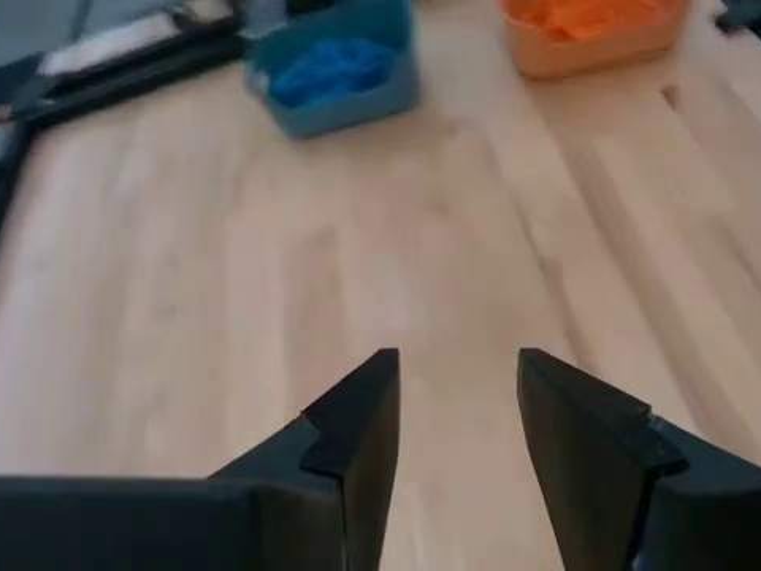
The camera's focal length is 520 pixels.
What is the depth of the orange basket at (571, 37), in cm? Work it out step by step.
True size ≈ 13.9 cm
Edges: (508, 39), (677, 39)
Apparent size = 677 - 508 = 169 px
Distance from the camera = focal length · true size / apparent size = 520 · 13.9 / 169 = 42.8 cm
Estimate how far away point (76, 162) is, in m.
0.552
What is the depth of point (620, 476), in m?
0.066
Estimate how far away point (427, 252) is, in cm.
37.9
